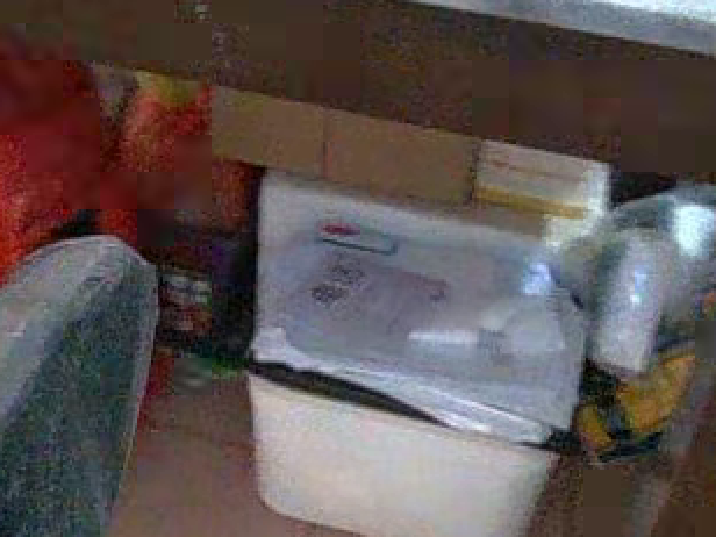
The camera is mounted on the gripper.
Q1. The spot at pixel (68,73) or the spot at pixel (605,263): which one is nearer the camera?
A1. spot at pixel (68,73)

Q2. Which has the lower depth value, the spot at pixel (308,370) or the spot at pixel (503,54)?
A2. spot at pixel (503,54)

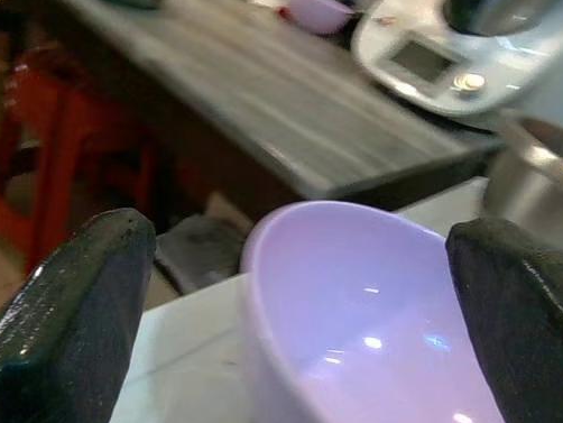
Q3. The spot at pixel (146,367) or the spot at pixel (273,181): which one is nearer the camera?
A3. spot at pixel (146,367)

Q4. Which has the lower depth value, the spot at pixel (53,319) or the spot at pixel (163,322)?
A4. spot at pixel (53,319)

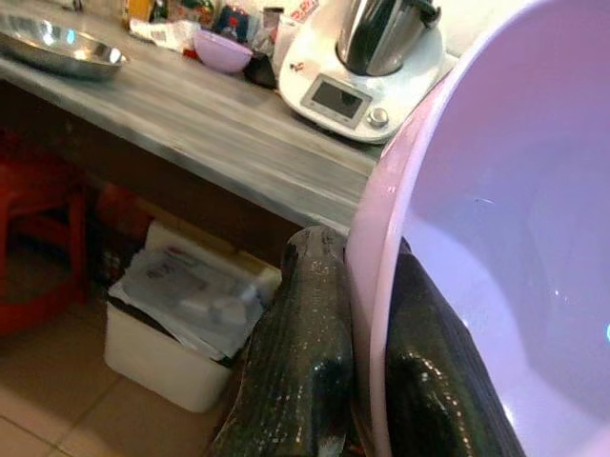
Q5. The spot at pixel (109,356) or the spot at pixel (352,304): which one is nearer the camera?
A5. spot at pixel (352,304)

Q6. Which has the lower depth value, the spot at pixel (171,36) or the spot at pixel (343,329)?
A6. spot at pixel (343,329)

